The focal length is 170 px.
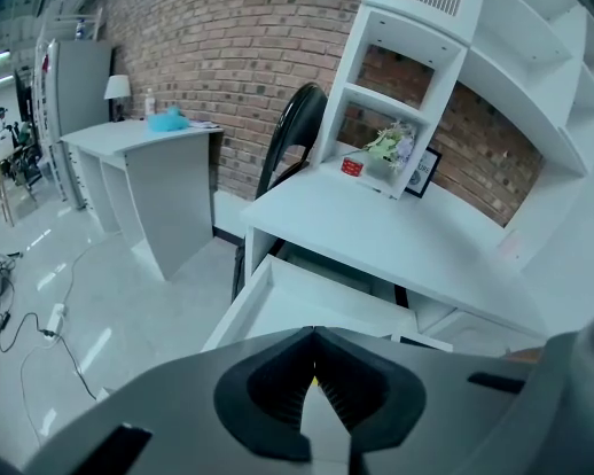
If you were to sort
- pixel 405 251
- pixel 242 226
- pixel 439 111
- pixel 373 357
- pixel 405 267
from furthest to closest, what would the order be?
1. pixel 242 226
2. pixel 439 111
3. pixel 405 251
4. pixel 405 267
5. pixel 373 357

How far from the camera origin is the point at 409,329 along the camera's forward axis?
29.0cm

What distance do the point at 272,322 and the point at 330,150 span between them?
0.611 m

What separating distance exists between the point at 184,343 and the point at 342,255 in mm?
904

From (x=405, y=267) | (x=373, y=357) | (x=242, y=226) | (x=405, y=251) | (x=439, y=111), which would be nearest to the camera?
(x=373, y=357)

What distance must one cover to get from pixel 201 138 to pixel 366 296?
0.977 m

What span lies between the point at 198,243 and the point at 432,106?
1.357 m

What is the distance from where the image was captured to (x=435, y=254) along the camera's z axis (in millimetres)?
286

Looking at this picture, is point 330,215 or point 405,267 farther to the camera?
point 330,215

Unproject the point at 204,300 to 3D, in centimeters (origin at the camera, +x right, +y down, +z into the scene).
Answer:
(-51.6, 34.3, 87.7)

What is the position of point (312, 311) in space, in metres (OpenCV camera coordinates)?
(0.033, 0.166, 0.367)

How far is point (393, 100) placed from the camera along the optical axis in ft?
1.120

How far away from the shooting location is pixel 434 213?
1.656 ft

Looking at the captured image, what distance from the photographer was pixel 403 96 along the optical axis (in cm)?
51.3

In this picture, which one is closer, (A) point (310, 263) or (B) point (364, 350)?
(B) point (364, 350)

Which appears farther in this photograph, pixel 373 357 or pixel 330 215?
pixel 330 215

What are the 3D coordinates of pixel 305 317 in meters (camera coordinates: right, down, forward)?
(0.017, 0.173, 0.353)

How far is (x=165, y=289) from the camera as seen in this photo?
85.0 centimetres

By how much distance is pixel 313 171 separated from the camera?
1.535 feet

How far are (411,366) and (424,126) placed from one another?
22.86 inches

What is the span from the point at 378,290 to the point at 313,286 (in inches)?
9.40

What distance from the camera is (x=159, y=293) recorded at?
82.4cm

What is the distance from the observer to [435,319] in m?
0.262
